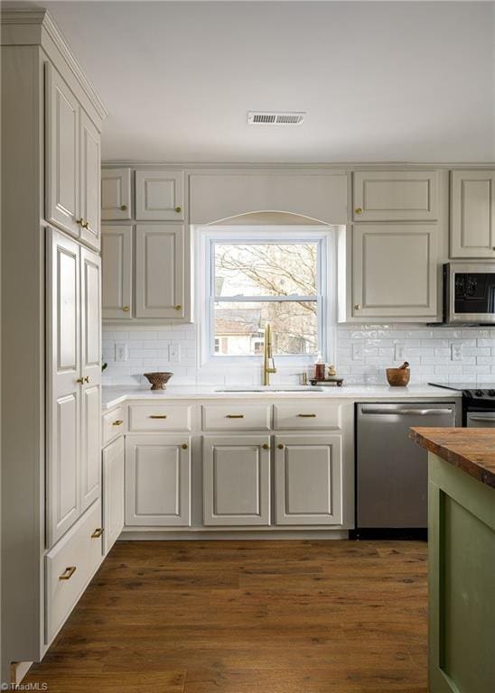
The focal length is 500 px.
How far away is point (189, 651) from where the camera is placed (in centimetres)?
202

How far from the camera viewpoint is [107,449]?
2.71 m

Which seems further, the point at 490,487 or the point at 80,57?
the point at 80,57

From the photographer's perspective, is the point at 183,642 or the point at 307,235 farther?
the point at 307,235

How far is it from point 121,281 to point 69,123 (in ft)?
4.54

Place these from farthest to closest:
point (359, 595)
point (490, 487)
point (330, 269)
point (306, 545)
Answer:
point (330, 269) → point (306, 545) → point (359, 595) → point (490, 487)

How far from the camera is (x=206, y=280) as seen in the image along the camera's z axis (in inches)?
150

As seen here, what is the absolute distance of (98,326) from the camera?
2.56 meters

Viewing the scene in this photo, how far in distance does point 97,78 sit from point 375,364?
8.44 feet

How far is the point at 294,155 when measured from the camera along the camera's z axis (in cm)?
329

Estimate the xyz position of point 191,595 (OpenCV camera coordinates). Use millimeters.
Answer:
(-275, 1238, 2480)

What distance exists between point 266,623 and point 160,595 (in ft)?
1.89

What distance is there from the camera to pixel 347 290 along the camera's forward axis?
3.45m

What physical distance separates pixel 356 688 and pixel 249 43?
8.33 feet

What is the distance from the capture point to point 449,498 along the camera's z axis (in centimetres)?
157

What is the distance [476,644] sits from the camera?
1.37 m

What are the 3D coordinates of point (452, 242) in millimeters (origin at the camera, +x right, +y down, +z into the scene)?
(1414, -718, 3441)

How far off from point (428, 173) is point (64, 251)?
257 cm

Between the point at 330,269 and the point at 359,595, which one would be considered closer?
the point at 359,595

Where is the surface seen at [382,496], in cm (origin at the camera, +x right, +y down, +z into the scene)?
(85, 95, 315)

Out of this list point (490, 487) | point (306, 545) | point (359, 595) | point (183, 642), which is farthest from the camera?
point (306, 545)

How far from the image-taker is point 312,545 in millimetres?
3113

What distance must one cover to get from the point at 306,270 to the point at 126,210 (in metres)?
1.39
